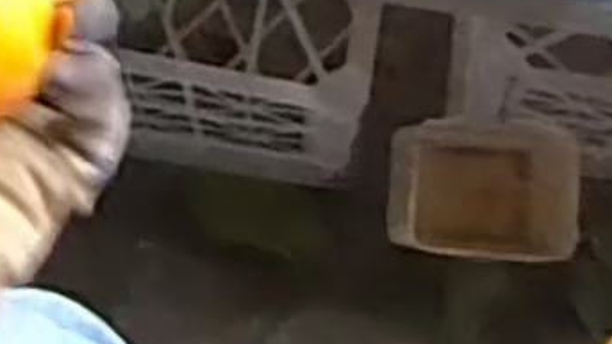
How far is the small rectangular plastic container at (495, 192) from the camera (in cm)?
70.7
